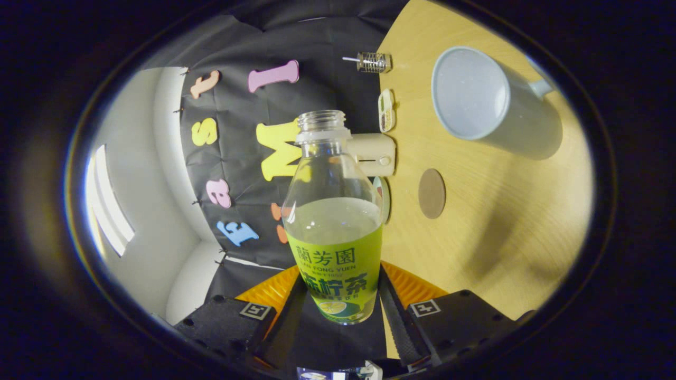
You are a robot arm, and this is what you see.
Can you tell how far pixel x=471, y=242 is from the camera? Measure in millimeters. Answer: 170 mm, roughly.
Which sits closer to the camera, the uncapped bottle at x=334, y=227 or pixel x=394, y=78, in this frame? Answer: That's the uncapped bottle at x=334, y=227.
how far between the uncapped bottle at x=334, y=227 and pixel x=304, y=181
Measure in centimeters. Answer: Straight line: 3.2 cm.
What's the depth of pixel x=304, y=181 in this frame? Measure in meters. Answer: Depth: 0.091 m.
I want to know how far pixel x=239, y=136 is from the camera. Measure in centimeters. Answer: Estimated at 77.7 cm.
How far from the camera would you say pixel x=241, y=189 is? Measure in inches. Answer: Around 37.2 in.
